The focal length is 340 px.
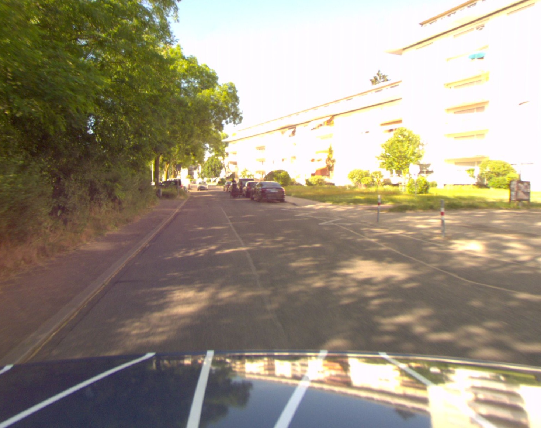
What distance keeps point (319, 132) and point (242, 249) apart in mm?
52053

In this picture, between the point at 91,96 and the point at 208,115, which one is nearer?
the point at 91,96

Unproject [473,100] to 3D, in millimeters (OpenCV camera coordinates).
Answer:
(19409, -11270, 36093)

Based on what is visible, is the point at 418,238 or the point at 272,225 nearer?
the point at 418,238

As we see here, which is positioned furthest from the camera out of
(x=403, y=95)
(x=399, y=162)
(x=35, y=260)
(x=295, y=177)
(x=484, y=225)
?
(x=295, y=177)

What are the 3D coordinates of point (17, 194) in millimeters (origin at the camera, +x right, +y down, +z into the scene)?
(-4767, -348, 5600)

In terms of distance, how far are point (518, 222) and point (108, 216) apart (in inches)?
592

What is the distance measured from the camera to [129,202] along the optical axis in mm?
13841

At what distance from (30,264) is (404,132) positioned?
140 feet

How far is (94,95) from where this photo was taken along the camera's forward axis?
14.6ft

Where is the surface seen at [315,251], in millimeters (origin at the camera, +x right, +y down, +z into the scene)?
(1031, 895, 8770)

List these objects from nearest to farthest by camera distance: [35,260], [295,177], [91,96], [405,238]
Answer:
[91,96]
[35,260]
[405,238]
[295,177]

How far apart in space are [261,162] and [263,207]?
55.5 metres

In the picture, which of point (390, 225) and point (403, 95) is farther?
point (403, 95)

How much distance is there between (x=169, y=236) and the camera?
9933 mm

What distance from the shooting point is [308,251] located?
8784mm

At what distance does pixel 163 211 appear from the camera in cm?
1671

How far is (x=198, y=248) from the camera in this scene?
8221 millimetres

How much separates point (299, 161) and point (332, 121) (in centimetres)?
1043

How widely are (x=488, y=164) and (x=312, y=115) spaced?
109ft

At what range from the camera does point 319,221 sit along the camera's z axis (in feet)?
51.9

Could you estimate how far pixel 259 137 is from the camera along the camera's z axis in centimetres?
7709

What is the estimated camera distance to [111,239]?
9.14 metres
